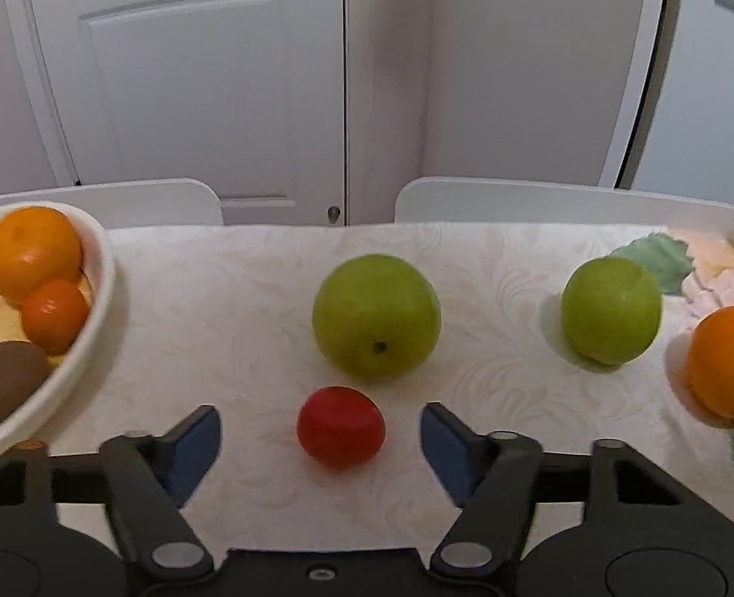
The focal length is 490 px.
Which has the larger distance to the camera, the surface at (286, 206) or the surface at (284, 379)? surface at (286, 206)
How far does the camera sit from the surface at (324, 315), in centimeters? 19.5
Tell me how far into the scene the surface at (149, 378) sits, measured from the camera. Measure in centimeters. 21.0
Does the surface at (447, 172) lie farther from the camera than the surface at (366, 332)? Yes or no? Yes
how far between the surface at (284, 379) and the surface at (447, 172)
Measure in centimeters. 80.3
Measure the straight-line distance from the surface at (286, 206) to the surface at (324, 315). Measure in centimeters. 114.9
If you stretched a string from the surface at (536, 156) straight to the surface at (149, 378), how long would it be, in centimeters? 44.8
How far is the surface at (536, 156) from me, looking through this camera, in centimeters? 49.5
